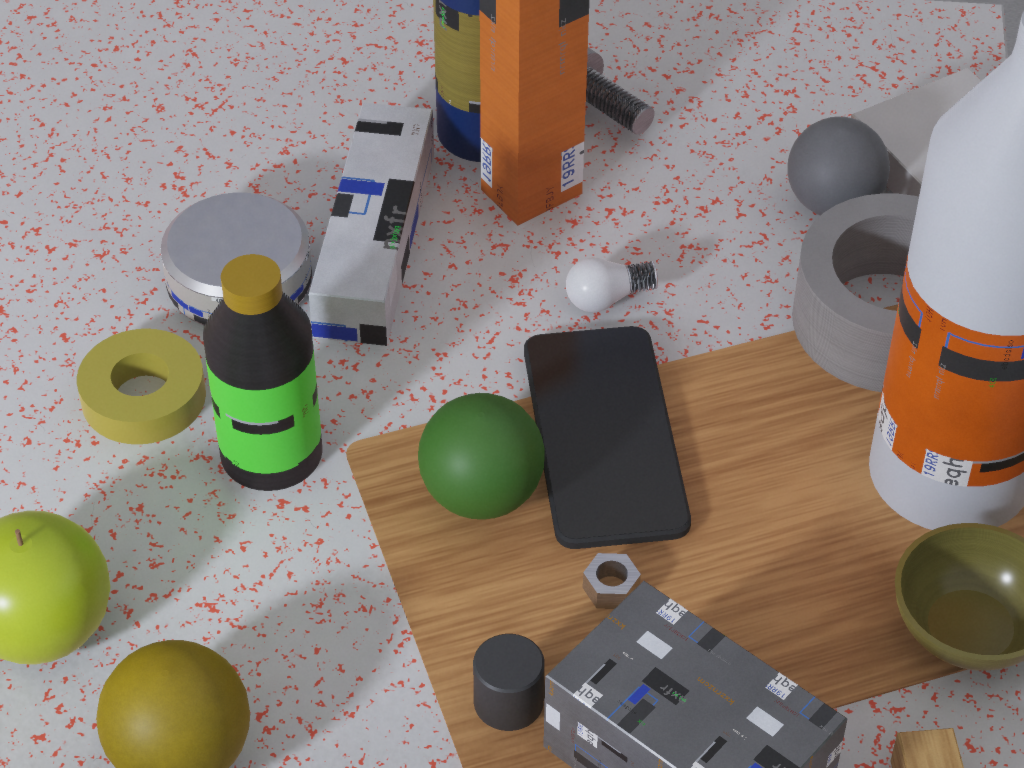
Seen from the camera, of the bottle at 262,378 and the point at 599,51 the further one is the point at 599,51.
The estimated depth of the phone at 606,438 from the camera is 1232 millimeters.
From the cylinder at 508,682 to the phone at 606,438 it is 187 millimeters.
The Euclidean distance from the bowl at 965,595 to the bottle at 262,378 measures 378 millimeters.
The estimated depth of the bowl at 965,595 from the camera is 1169 millimeters.
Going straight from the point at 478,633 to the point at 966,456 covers 265 millimeters.
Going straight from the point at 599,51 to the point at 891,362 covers 389 millimeters.
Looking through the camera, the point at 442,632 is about 1157 millimeters away.
